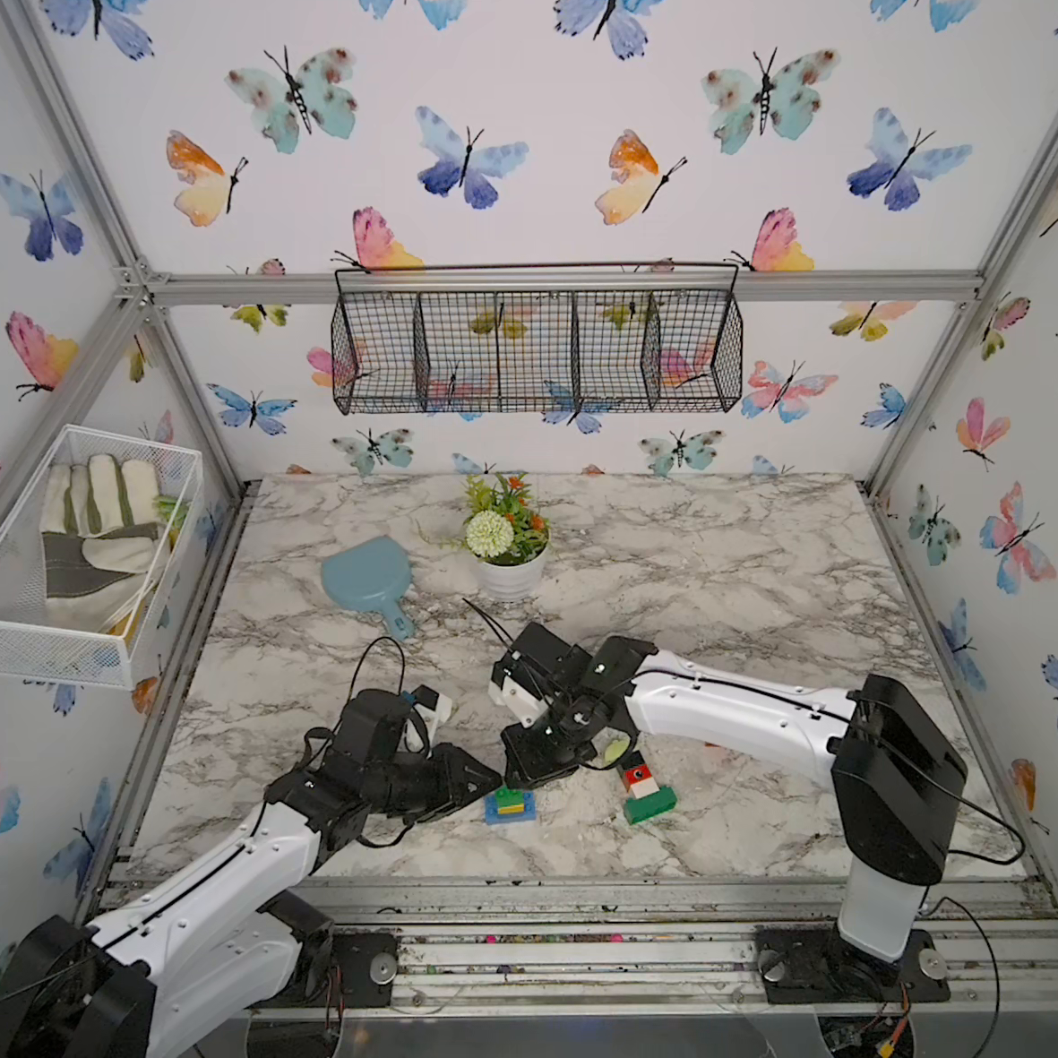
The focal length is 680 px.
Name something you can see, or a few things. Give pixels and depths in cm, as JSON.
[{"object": "green lego base brick", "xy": [643, 808], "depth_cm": 85.2}, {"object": "white wire basket", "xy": [107, 544], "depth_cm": 76.7}, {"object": "white plant pot", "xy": [499, 579], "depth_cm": 103.2}, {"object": "artificial green plant", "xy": [502, 528], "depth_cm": 93.3}, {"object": "grey white work glove", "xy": [107, 544], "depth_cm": 76.7}]
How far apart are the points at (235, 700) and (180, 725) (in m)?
0.08
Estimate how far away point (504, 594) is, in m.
1.06
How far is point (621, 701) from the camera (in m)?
0.58
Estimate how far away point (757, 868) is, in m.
0.83
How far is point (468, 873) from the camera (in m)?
0.82
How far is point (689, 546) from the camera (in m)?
1.16
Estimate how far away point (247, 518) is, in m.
1.21
